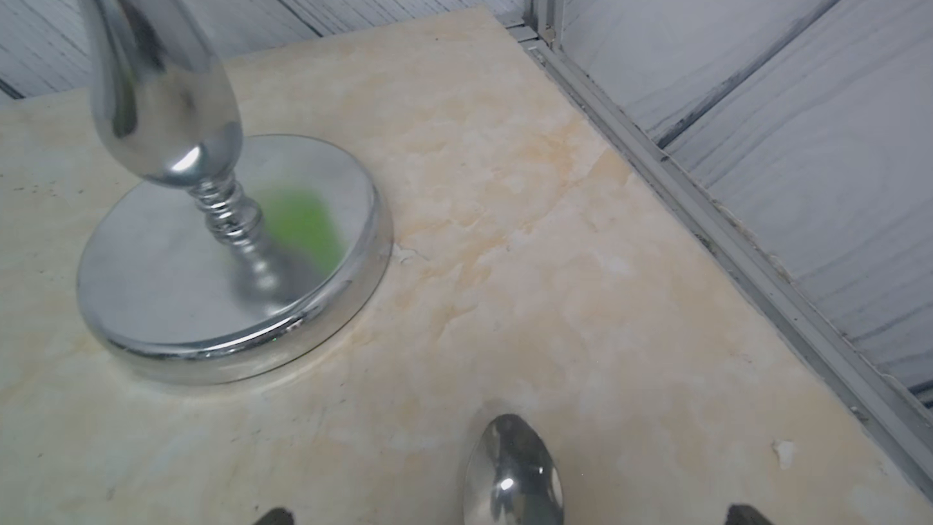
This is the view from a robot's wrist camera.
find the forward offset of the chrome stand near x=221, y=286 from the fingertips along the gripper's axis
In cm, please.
10.6 cm
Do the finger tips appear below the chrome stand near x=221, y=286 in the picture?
yes
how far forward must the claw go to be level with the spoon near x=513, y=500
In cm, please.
3.7 cm
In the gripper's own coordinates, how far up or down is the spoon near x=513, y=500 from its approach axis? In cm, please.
4.7 cm down
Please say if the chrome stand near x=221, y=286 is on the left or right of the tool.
left
